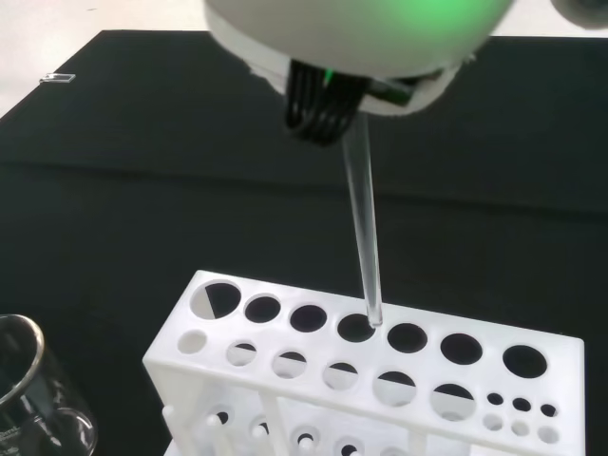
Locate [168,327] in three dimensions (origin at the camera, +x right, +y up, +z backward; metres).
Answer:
(-0.080, -0.058, -0.339)

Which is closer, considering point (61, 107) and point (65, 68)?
point (61, 107)

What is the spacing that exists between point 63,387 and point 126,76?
529 mm

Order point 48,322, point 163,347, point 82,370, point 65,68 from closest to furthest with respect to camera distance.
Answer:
point 163,347 < point 82,370 < point 48,322 < point 65,68

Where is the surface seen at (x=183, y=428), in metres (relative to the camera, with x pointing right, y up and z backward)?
(-0.070, -0.114, -0.332)

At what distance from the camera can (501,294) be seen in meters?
0.447

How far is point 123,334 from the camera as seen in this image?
0.453 meters

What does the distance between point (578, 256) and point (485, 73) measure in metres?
0.306

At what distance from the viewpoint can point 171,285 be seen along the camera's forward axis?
0.487m

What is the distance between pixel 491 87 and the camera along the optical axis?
67.0 cm

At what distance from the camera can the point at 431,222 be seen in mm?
514

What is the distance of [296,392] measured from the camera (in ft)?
0.975

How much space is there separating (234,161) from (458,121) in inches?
9.63

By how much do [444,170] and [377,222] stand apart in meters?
0.098

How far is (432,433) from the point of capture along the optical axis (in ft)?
0.917

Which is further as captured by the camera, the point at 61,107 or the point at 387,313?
the point at 61,107

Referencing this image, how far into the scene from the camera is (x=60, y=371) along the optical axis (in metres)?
0.355

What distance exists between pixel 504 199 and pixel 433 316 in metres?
0.244

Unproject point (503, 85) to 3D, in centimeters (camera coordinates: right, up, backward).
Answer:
(22.6, 16.4, -67.1)

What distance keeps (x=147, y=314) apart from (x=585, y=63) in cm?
57.2

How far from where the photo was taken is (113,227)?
551mm

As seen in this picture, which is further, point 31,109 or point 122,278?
point 31,109

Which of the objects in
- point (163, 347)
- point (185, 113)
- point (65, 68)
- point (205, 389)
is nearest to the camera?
point (163, 347)
